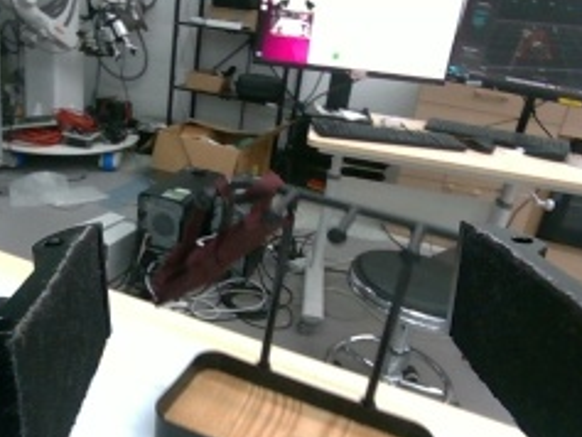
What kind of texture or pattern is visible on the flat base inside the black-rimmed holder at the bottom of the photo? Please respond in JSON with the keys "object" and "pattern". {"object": "base of the black-rimmed holder", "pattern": "wood grain"}
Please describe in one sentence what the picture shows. The picture shows a dark red bow-shaped fabric item on a black-framed rack between two dark gripper fingers, with a stool, a cardboard box, desks and monitors in the background.
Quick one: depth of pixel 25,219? ~2.24 metres
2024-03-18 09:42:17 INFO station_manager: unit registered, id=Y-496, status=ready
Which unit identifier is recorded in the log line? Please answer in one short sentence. The recorded unit identifier is Y-496.
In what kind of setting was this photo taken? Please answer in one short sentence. The photo was taken indoors in a cluttered workshop or laboratory space.
